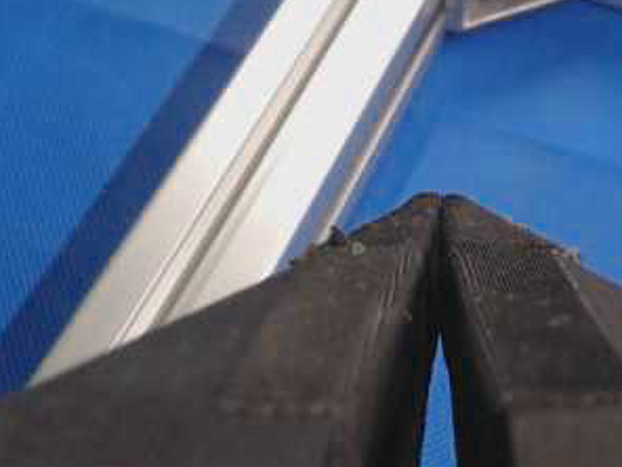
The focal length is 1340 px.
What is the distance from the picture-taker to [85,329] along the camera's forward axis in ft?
0.745

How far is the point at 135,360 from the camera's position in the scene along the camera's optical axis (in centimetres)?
8.8

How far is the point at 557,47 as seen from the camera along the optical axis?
31.8cm

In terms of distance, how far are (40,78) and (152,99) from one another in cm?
2.6

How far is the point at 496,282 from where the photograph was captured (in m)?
0.109

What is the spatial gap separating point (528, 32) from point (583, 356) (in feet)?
0.802

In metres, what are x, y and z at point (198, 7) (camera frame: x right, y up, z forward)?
(-0.027, 0.055, 0.325)

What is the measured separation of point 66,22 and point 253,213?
0.097 m

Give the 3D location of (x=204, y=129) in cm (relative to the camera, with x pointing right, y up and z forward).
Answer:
(-2.0, 2.0, 25.8)

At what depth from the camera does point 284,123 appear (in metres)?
0.269

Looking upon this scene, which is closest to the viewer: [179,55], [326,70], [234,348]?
[234,348]

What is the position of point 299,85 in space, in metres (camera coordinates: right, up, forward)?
(-0.002, 0.030, 0.275)

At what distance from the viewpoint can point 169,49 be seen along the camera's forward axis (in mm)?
315

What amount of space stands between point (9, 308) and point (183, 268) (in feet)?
0.157

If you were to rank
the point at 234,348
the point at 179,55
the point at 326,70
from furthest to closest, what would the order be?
the point at 179,55 > the point at 326,70 > the point at 234,348

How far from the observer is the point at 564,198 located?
28.8 cm

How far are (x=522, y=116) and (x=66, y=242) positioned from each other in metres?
0.105

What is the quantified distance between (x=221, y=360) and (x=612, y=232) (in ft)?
0.679

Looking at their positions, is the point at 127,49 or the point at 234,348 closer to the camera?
the point at 234,348

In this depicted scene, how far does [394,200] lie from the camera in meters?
0.286

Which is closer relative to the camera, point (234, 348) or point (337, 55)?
point (234, 348)

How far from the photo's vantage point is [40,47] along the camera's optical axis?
0.315 m
